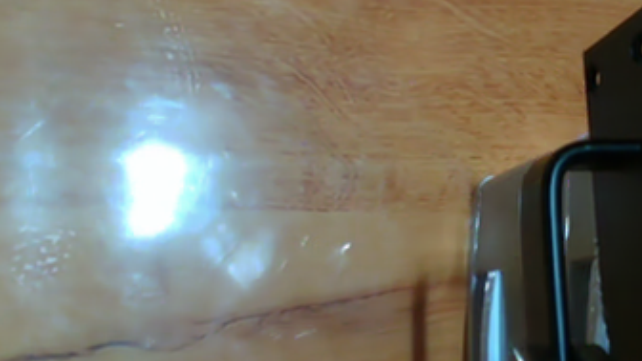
What distance is there between the spot at pixel (278,153) and the black handle at pixel (627,184)?
A: 0.896 metres
B: 0.203 metres
C: 0.097 metres
D: 0.427 metres
Answer:
B
How far does the camera sit from the spot at pixel (453,184)?
A: 0.184 metres
B: 0.772 metres
C: 0.377 metres
D: 0.090 metres
Answer:
C
Range to the black handle at pixel (627,184)?
A: 0.182 metres
B: 0.361 metres
Answer:
A
